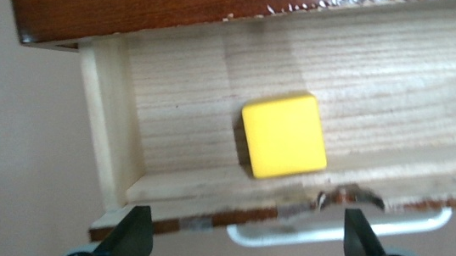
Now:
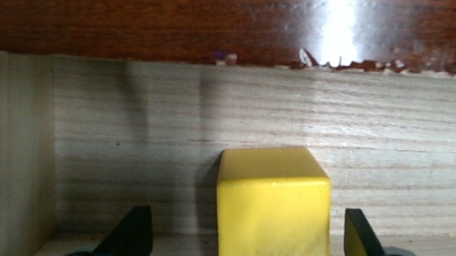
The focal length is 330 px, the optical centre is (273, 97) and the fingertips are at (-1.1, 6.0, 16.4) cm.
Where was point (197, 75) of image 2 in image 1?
[222, 51]
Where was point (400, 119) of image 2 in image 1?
[374, 59]
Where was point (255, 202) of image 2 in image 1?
[267, 117]
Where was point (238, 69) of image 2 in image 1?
[249, 41]
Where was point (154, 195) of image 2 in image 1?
[206, 139]
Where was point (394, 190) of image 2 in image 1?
[380, 114]
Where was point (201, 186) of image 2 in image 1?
[236, 128]
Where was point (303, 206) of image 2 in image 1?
[300, 116]
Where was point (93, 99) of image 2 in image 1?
[157, 78]
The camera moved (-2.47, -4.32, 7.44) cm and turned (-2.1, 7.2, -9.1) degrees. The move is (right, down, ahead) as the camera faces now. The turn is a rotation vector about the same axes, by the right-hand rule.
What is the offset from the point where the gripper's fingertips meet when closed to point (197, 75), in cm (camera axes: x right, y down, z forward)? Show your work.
In image 1: (222, 51)
Lens distortion: small
Without the rotation = (222, 51) rotated by (2.1, -7.2, 9.1) degrees = (187, 26)
Shift in y = 26 - 75 = -49 px
Pixels from centre = 26 - 97 = -71 px
Depth = (focal length * move down - pixels from centre * move ahead) / shift = (330 * (-4.32) - (-71) * 7.44) / (-49) = (-1425.6 - (-528.24)) / (-49) = -897.36 / (-49) = 18.3 cm
Right of the camera = (x - centre x) * depth / focal length = (197 - 273) * 18.3 / 330 = -4.2 cm
Down from the camera = (y - centre y) * depth / focal length = (75 - 97) * 18.3 / 330 = -1.2 cm
From the fingertips = (right, down, depth) - fingertips = (-4.2, -1.2, 18.3) - (-1.1, 6.0, 16.4) = (-3.1, -7.2, 1.9) cm
Would closing now pinch that exact spot? no
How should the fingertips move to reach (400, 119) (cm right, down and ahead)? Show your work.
In image 1: (374, 59)
Lens distortion: small
Without the rotation = (374, 59) rotated by (2.1, -7.2, 9.1) degrees = (336, 61)
Shift in x = 336 - 400 = -64 px
Pixels from centre = 336 - 273 = 63 px
Depth = (focal length * move right - pixels from centre * move ahead) / shift = (330 * (-2.47) - 63 * 7.44) / (-64) = (-815.1 - 468.72) / (-64) = -1283.82 / (-64) = 20.1 cm
Right of the camera = (x - centre x) * depth / focal length = (400 - 273) * 20.1 / 330 = 7.7 cm
Down from the camera = (y - centre y) * depth / focal length = (119 - 97) * 20.1 / 330 = 1.3 cm
From the fingertips = (right, down, depth) - fingertips = (7.7, 1.3, 20.1) - (-1.1, 6.0, 16.4) = (8.8, -4.7, 3.7) cm
Would closing now pinch that exact spot? no
